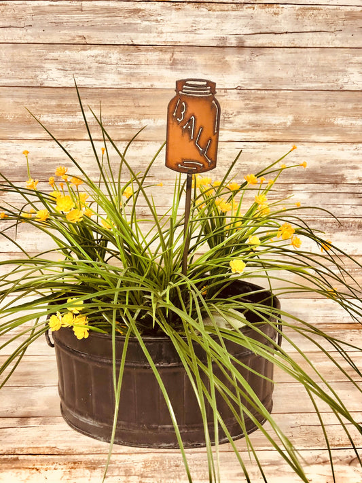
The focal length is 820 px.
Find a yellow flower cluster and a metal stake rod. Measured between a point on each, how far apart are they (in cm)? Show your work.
Yellow flower cluster: pixel (71, 319), depth ≈ 105.8 cm
Metal stake rod: pixel (186, 223), depth ≈ 111.9 cm
Difference across the image ≈ 19.5 cm
Depth difference = 111.9 - 105.8 = 6.1 cm
Straight-line distance = sqrt(difference across the image^2 + depth difference^2) = sqrt(19.5^2 + 6.1^2) = 20.4 cm
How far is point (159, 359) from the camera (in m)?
1.10
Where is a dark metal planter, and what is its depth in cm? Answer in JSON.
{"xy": [145, 387], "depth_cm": 111.5}
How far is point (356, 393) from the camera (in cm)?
134.1
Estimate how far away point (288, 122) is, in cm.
150.6
